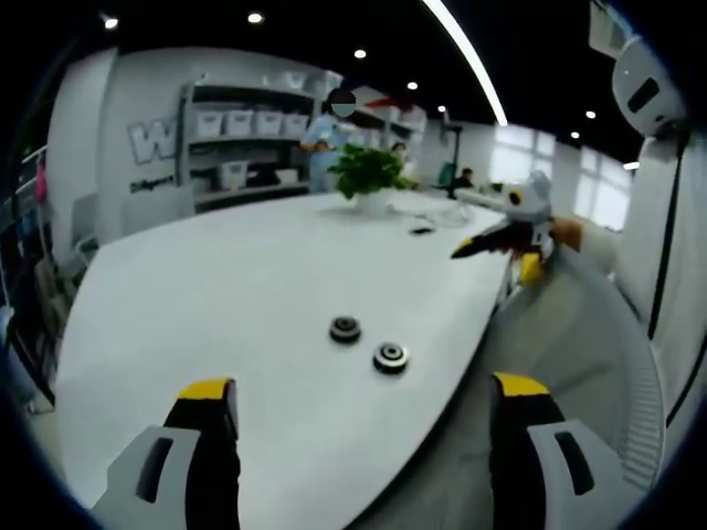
- Find the depth of the spot at pixel (242, 276). Answer in a sentence.
- From where the picture was taken, the spot at pixel (242, 276) is about 448 mm away.
- Which is nearer to the camera, would you say: the spot at pixel (324, 359) or the spot at pixel (261, 106)? Answer in a sentence.
- Between the spot at pixel (261, 106) and the spot at pixel (324, 359), the nearer to the camera turns out to be the spot at pixel (324, 359).
- how far away is the spot at pixel (444, 245) from the camera in this shot
Answer in a sentence.
- The picture puts the spot at pixel (444, 245) at a depth of 719 mm.
